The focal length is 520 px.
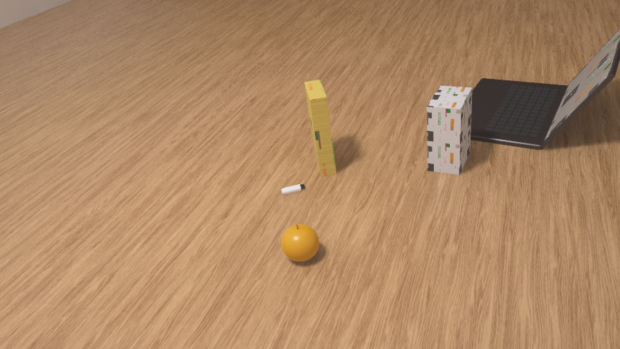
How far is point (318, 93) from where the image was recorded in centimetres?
104.1

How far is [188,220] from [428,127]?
20.36 inches

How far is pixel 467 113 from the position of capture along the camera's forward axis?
1.039 metres

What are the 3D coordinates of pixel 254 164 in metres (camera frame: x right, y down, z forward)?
(-0.130, -0.023, 1.204)

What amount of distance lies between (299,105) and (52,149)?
68.9 centimetres

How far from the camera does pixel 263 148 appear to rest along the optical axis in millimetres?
1264

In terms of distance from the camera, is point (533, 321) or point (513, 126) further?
point (513, 126)

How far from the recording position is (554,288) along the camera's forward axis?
2.530 feet

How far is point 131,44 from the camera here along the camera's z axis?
2.214 metres

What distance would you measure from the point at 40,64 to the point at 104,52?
0.866ft

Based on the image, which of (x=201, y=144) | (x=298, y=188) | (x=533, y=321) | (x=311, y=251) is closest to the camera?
(x=533, y=321)

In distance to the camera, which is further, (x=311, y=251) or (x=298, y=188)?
(x=298, y=188)

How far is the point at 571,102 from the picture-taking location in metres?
1.102

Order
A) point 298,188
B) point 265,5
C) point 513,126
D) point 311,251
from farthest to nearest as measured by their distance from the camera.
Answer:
point 265,5 → point 513,126 → point 298,188 → point 311,251

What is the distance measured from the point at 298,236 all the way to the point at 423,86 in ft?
2.500

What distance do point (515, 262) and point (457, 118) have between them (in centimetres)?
30.0

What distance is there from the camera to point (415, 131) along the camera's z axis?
123.6 cm

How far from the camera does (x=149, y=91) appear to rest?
1.701 metres

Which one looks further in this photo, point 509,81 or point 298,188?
point 509,81

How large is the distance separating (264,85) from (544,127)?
827mm

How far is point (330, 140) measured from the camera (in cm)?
107.7

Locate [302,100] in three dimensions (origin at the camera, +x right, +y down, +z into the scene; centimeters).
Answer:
(-2.1, -21.3, 148.0)

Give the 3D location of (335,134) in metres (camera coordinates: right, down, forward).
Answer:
(0.062, -0.098, 1.275)
